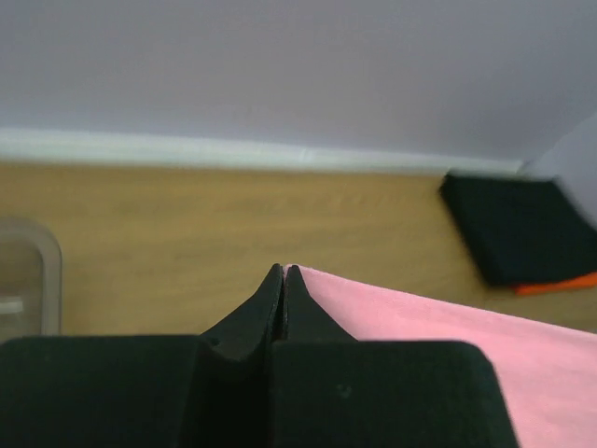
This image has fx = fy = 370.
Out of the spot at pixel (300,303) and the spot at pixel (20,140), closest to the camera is the spot at pixel (300,303).
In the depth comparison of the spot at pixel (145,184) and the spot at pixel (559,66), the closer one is the spot at pixel (145,184).
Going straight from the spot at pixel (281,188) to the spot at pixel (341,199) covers 9.1 centimetres.
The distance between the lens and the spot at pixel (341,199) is 52.6 centimetres.
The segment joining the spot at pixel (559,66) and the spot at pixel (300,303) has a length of 68.2 centimetres.
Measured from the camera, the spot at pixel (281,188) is 49.8 centimetres away.
